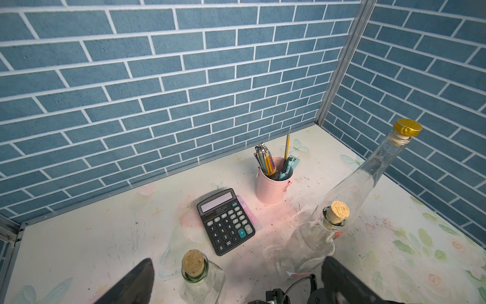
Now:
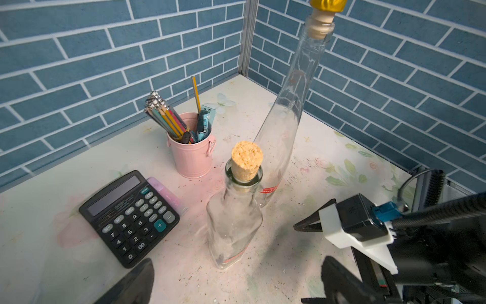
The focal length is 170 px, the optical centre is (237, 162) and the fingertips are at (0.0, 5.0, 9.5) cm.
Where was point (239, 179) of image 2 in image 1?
[331, 220]
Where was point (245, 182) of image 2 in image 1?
[334, 223]
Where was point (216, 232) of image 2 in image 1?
[287, 254]
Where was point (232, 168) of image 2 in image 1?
[328, 212]
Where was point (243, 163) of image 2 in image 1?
[337, 213]
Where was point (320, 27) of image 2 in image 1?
[398, 140]
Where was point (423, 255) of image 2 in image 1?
out of view
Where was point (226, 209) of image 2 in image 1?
[311, 235]
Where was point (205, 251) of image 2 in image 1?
[271, 264]
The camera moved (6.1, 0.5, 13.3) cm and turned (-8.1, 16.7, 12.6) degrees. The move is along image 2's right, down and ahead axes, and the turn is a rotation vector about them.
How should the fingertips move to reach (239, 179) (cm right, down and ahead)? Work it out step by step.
In image 1: (331, 220)
Lens distortion: small
Corrected for the turn = (331, 220) rotated by (8.1, -16.7, -12.6) degrees = (279, 176)
Shift in x = 279 - 239 = 40 px
Pixels from centre = 279 - 237 = 42 px
Depth = (focal length * move right - pixels from centre * move ahead) / shift = (170 * 6.1 - 42 * 13.3) / 40 = (1037 - 558.6) / 40 = 478.4 / 40 = 12.0 cm
Right of the camera = (x - centre x) * depth / focal length = (239 - 237) * 12.0 / 170 = 0.1 cm
Down from the camera = (y - centre y) * depth / focal length = (179 - 162) * 12.0 / 170 = 1.2 cm
From the fingertips = (right, down, depth) - fingertips = (0.1, 1.2, 12.0) - (0.0, 5.0, 9.5) = (0.1, -3.8, 2.5) cm
Would the fingertips close on that exact spot? no
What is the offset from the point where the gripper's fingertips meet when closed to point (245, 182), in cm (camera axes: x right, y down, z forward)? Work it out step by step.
In image 1: (334, 223)
Lens distortion: small
Corrected for the turn = (334, 223) rotated by (8.1, -16.7, -12.6) degrees = (281, 178)
Shift in x = 281 - 245 = 36 px
Pixels from centre = 281 - 237 = 44 px
Depth = (focal length * move right - pixels from centre * move ahead) / shift = (170 * 6.1 - 44 * 13.3) / 36 = (1037 - 585.2) / 36 = 451.8 / 36 = 12.6 cm
Right of the camera = (x - centre x) * depth / focal length = (245 - 237) * 12.6 / 170 = 0.6 cm
Down from the camera = (y - centre y) * depth / focal length = (182 - 162) * 12.6 / 170 = 1.5 cm
From the fingertips = (right, down, depth) - fingertips = (0.6, 1.5, 12.6) - (0.0, 5.0, 9.5) = (0.6, -3.5, 3.1) cm
Would the fingertips close on that exact spot? no
